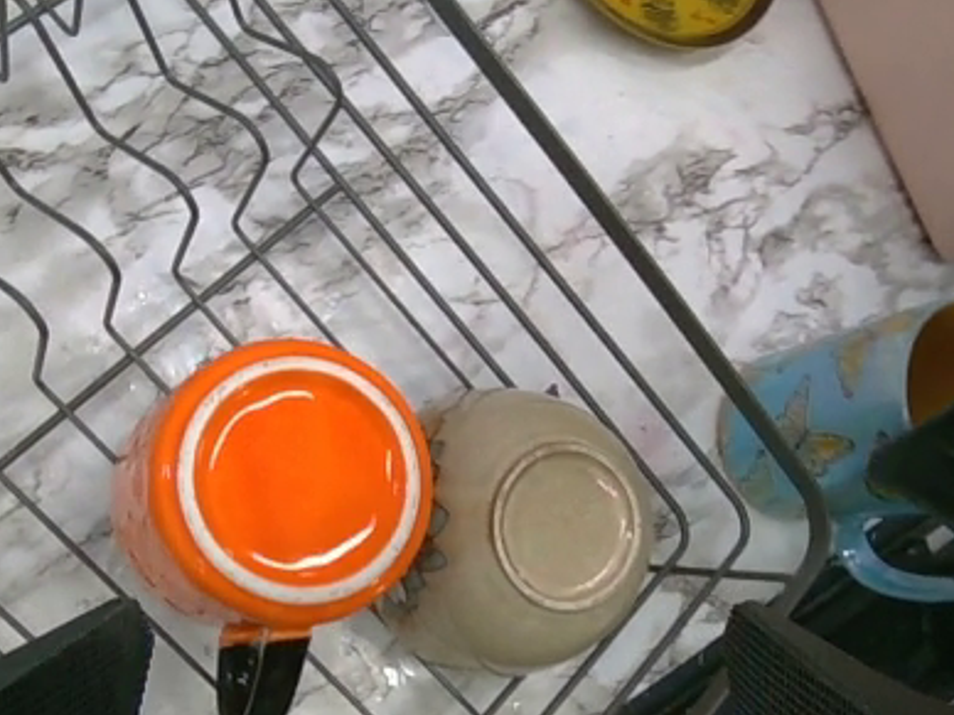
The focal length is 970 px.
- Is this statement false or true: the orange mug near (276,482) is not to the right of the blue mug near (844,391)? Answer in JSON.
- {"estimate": "true"}
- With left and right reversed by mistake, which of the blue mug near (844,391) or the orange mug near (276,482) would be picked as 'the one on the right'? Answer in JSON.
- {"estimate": "the orange mug"}
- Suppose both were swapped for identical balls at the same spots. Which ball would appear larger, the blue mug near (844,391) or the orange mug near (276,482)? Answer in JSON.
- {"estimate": "the orange mug"}
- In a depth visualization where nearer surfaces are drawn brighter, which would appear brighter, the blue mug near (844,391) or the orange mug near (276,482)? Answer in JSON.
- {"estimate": "the orange mug"}
